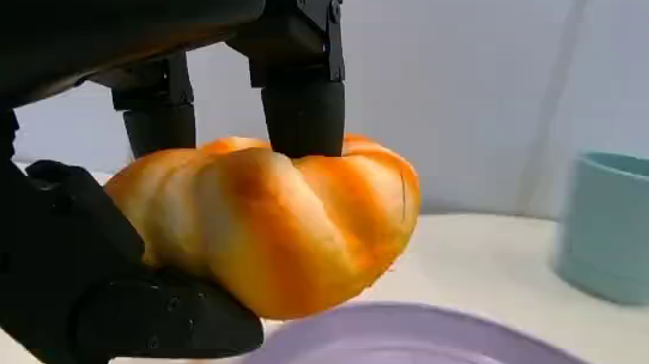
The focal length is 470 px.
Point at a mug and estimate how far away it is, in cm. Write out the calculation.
Position in the image: (602, 258)
Opposite edges: (602, 152), (602, 296)
Size in pixels = 296 - 152 = 144 px
True size ~ 9.9 cm
Distance = focal length * true size / size in pixels = 470 * 9.9 / 144 = 32.3 cm
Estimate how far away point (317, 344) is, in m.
0.23
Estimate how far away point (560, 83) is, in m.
0.40
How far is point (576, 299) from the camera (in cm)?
31.0
